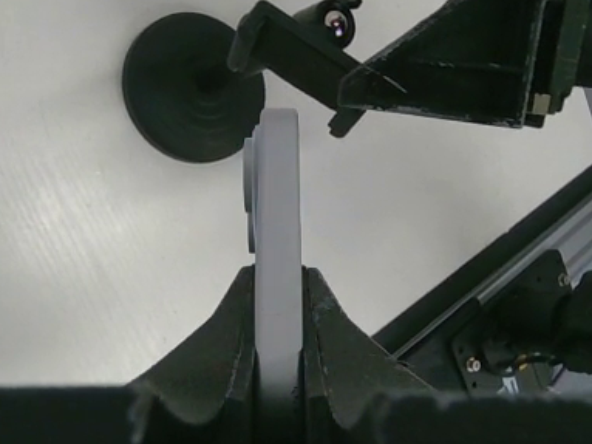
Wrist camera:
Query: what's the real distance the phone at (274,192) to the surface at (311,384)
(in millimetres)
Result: 43
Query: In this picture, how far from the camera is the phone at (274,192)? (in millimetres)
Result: 113
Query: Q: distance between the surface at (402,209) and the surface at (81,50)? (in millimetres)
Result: 312
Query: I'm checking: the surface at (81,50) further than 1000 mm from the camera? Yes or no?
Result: no
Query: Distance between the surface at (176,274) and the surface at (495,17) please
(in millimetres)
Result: 285
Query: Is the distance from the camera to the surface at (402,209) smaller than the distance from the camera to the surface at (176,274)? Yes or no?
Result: no
